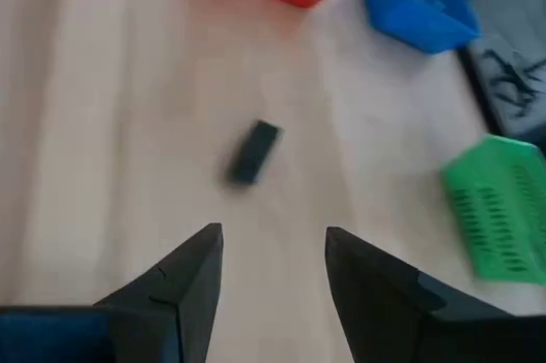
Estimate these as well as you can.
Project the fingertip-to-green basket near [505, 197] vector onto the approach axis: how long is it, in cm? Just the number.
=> 19.3
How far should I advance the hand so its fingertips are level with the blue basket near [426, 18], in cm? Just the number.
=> 36.2
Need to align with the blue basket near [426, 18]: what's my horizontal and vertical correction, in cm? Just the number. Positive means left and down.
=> -21.7, -9.8
